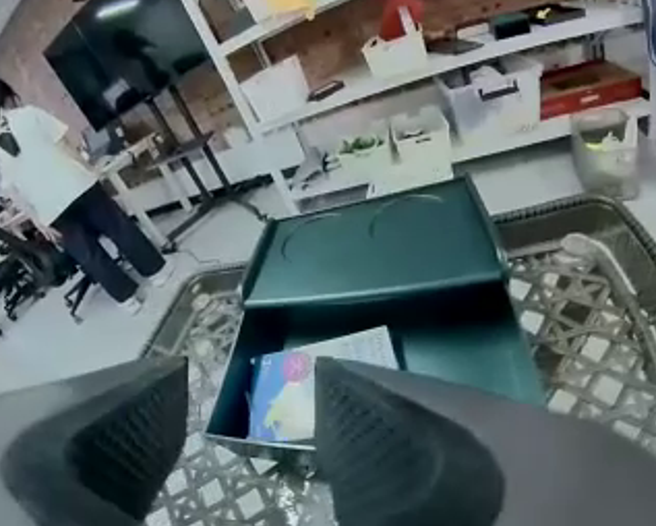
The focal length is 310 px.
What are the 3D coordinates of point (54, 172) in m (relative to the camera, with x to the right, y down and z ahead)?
(-1.347, -0.411, 1.138)

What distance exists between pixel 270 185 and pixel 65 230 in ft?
4.72

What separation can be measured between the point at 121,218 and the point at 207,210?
30.36 inches

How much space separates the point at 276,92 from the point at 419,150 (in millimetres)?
693

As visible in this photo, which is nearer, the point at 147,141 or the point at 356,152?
the point at 356,152

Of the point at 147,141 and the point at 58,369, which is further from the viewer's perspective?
the point at 147,141

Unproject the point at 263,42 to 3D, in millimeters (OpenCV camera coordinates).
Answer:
(-342, -1344, 1596)

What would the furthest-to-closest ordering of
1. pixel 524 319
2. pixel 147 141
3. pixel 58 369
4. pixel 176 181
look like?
pixel 176 181
pixel 147 141
pixel 58 369
pixel 524 319

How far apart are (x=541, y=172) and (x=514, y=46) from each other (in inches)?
22.62

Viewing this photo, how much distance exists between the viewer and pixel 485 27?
1.17 meters

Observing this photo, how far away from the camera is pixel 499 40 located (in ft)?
3.38

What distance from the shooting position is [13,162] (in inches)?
39.03

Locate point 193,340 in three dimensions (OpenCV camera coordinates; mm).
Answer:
(-184, 115, 414)

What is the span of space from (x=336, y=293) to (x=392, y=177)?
1208 millimetres

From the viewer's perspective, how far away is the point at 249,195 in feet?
7.42

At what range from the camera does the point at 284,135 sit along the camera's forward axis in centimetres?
198.5

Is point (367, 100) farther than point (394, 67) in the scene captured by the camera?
Yes

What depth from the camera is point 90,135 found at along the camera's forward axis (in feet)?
6.06

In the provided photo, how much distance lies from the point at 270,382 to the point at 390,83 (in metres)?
1.28

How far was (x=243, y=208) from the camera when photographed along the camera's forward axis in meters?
2.13

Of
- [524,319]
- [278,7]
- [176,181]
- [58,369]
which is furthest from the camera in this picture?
[176,181]

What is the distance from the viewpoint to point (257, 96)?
1260 millimetres

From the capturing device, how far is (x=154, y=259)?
5.658 feet
